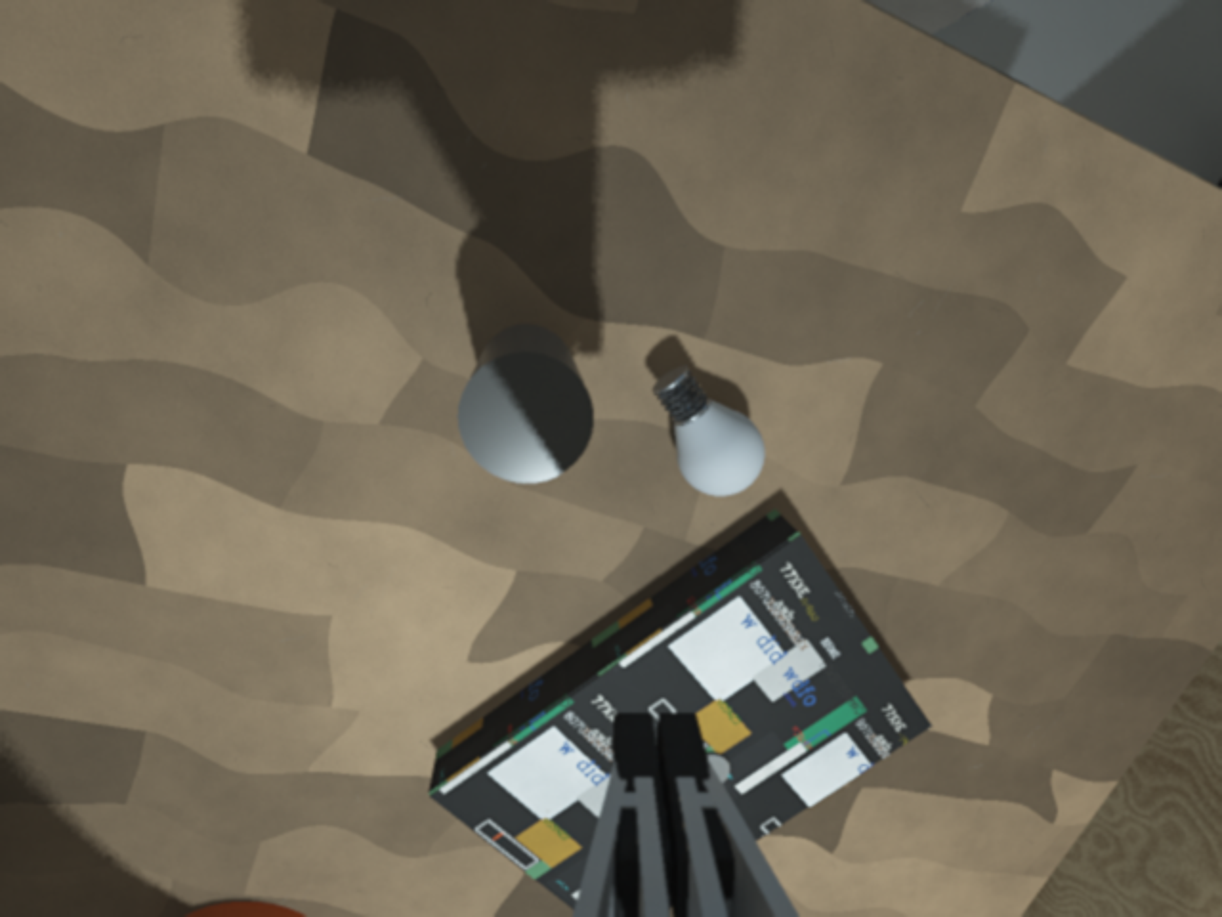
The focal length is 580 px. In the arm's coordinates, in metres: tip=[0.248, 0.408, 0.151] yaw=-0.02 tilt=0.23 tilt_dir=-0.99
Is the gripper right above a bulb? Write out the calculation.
Bulb: at (709, 436)
Where the gripper would land: (589, 494)
Gap right in the picture ≈ 0.043 m
Gap up in the picture ≈ 0.033 m
Picture right, in the arm's axes = (cos(yaw), sin(yaw)) = (cos(-0.02), sin(-0.02)) = (1.000, -0.020)
Picture up, in the arm's axes = (-sin(yaw), cos(yaw)) = (0.020, 1.000)
Move = gap right * picture right + gap up * picture up = 0.043 * (1.000, -0.020) + 0.033 * (0.020, 1.000) = (0.044, 0.032) m
Goal = tip + move = (0.248, 0.408) + (0.044, 0.032) = (0.292, 0.440) m
Distance to move = sqrt(0.044^2 + 0.032^2) = 0.054 m
Lined up (within 0.02 m)? 0.054 >= 0.02, so no
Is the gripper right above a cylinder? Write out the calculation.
Cylinder: at (526, 407)
Where the gripper would land: (589, 494)
Gap right in the picture ≈ -0.024 m
Gap up in the picture ≈ 0.057 m
Picture right, in the arm's axes = (cos(yaw), sin(yaw)) = (cos(-0.02), sin(-0.02)) = (1.000, -0.020)
Picture up, in the arm's axes = (-sin(yaw), cos(yaw)) = (0.020, 1.000)
Move = gap right * picture right + gap up * picture up = -0.024 * (1.000, -0.020) + 0.057 * (0.020, 1.000) = (-0.023, 0.057) m
Goal = tip + move = (0.248, 0.408) + (-0.023, 0.057) = (0.225, 0.465) m
Distance to move = sqrt((-0.023)^2 + 0.057^2) = 0.061 m
Lined up (within 0.02 m)? 0.061 >= 0.02, so no
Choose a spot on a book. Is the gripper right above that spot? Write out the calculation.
Book: at (709, 658)
Where the gripper would land: (589, 494)
Gap right in the picture ≈ 0.050 m
Gap up in the picture ≈ -0.071 m
Picture right, in the arm's axes = (cos(yaw), sin(yaw)) = (cos(-0.02), sin(-0.02)) = (1.000, -0.020)
Picture up, in the arm's axes = (-sin(yaw), cos(yaw)) = (0.020, 1.000)
Move = gap right * picture right + gap up * picture up = 0.050 * (1.000, -0.020) + (-0.071) * (0.020, 1.000) = (0.049, -0.072) m
Goal = tip + move = (0.248, 0.408) + (0.049, -0.072) = (0.297, 0.336) m
Distance to move = sqrt(0.049^2 + (-0.072)^2) = 0.087 m
Lined up (within 0.02 m)? 0.087 >= 0.02, so no
